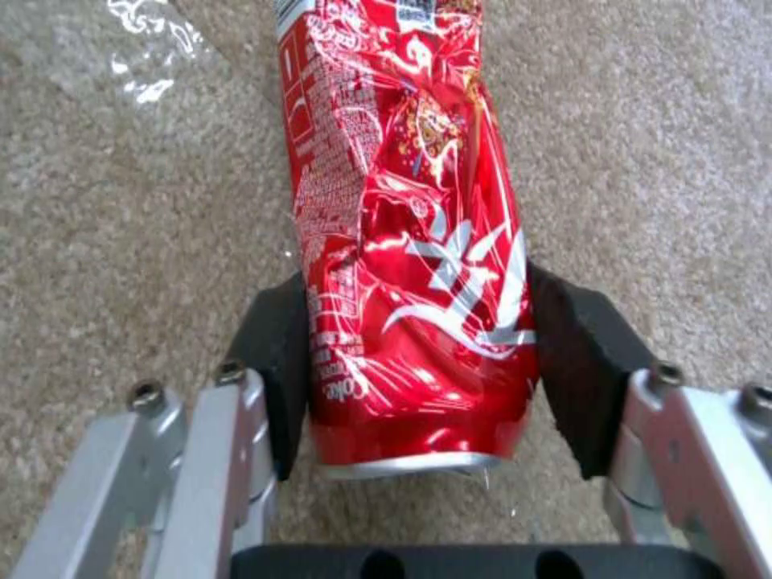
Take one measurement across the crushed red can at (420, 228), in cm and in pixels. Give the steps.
Actual span ≈ 6.5 cm
Edges: (299, 240), (519, 220)
Span in the image = sqrt((519 - 299)^2 + (240 - 220)^2) = 221 px
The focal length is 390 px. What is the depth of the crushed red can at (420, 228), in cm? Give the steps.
Distance from the camera = focal length * actual span / span in the image = 390 * 6.5 / 221 = 11.5 cm
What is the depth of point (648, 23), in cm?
20.3
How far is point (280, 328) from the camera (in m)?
0.095
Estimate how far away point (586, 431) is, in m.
0.090
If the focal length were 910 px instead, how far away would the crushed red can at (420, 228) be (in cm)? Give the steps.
Distance from the camera = focal length * actual span / span in the image = 910 * 6.5 / 221 = 26.8 cm
